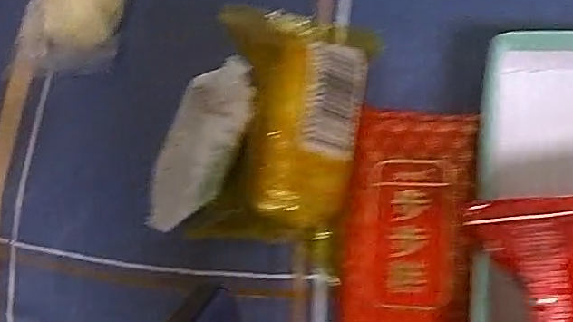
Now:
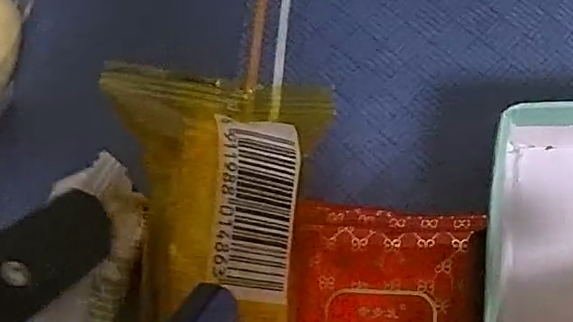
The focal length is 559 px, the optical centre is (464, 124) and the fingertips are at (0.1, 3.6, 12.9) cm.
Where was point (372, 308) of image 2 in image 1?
[406, 173]
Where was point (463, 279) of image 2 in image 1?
[469, 152]
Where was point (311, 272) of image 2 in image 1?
[362, 150]
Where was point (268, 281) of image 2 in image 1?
[339, 145]
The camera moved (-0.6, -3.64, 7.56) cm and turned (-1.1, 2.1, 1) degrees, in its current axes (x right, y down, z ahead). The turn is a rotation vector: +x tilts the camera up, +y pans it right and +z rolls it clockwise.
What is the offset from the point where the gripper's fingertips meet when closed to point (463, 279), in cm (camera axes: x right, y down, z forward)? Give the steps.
In image 1: (469, 152)
Lens distortion: small
Without the rotation = (469, 152) rotated by (1.1, -2.1, -1) degrees = (449, 141)
Disparity in y = 141 - 279 = -138 px
Pixels from centre = 141 - 124 = 17 px
Depth = (focal length · move down - pixels from centre · move ahead) / disparity = (559 · (-3.64) - 17 · 7.56) / (-138) = (-2034.76 - 128.52) / (-138) = -2163.28 / (-138) = 15.7 cm
Right of the camera = (x - centre x) · depth / focal length = (463 - 464) · 15.7 / 559 = 0.0 cm
Down from the camera = (y - centre y) · depth / focal length = (279 - 124) · 15.7 / 559 = 4.4 cm
Offset = (right, down, depth) - fingertips = (0.0, 4.4, 15.7) - (0.1, 3.6, 12.9) = (-0.1, 0.8, 2.8) cm
Between the fingers? no
